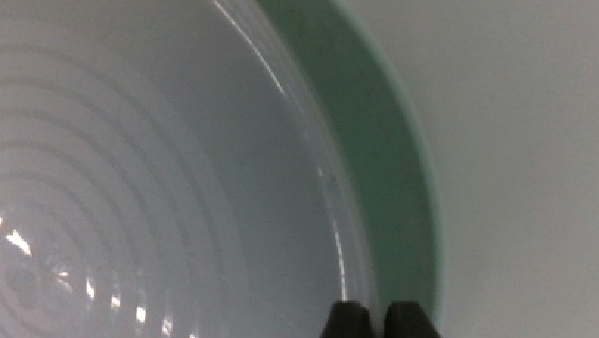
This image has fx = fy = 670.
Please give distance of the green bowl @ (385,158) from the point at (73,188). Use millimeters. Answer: About 78mm
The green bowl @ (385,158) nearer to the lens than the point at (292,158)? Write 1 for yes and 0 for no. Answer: 0
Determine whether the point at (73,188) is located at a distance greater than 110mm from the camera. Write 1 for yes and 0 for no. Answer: 1
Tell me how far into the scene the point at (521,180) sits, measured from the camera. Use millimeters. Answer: About 165mm
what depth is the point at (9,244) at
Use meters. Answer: About 0.155m
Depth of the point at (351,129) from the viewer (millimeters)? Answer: About 180mm
